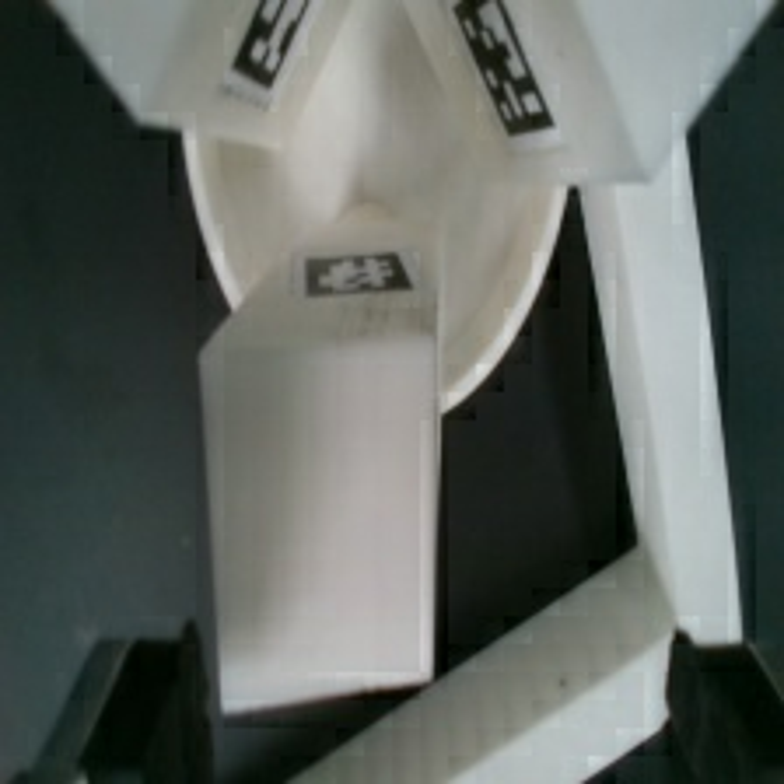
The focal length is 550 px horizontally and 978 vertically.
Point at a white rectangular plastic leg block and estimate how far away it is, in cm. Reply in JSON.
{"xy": [323, 421], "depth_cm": 8.4}
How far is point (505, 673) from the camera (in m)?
0.201
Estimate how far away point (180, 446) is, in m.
0.189
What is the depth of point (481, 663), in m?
0.209
